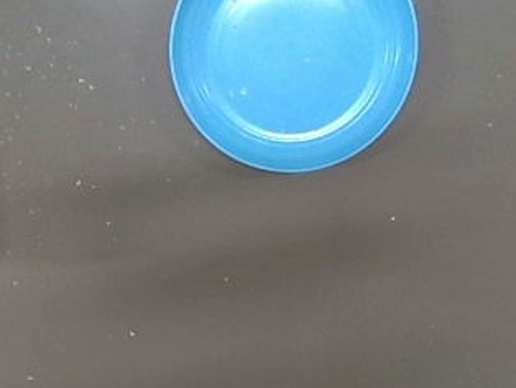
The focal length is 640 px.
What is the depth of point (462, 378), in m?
0.616
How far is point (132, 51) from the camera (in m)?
0.537
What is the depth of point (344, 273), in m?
0.589
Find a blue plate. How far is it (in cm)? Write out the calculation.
Position in the image: (296, 27)
Opposite edges: (170, 46), (418, 46)
Span in pixels = 418 − 170 = 248 px
Physical span ≈ 19.9 cm
Distance from the camera = focal length × physical span / span in pixels = 640 × 19.9 / 248 = 51.4 cm
